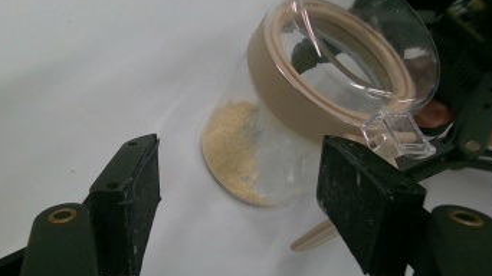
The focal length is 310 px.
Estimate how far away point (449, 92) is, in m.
0.169
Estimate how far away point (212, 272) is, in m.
0.168
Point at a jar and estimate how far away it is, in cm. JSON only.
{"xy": [334, 78], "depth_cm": 14.2}
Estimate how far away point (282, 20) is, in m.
0.151
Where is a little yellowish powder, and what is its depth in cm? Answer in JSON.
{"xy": [228, 141], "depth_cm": 21.0}
